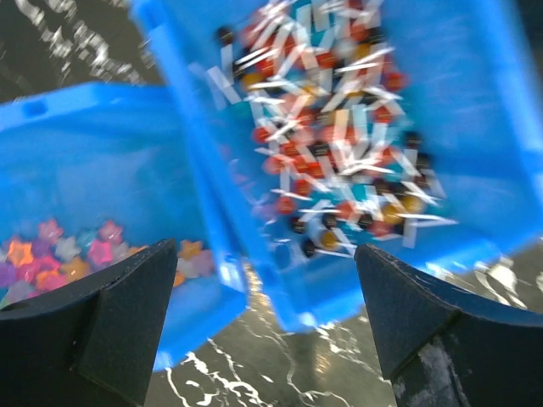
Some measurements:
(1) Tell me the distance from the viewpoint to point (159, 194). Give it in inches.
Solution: Roughly 10.8 inches
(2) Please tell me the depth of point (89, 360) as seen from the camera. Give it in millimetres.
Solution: Roughly 75 millimetres
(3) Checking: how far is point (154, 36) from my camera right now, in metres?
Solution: Roughly 0.152 metres
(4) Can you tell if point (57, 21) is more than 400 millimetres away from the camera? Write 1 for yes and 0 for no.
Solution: 0
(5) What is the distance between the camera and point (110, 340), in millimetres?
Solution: Roughly 85 millimetres
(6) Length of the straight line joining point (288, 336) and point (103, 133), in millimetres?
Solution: Roughly 219 millimetres
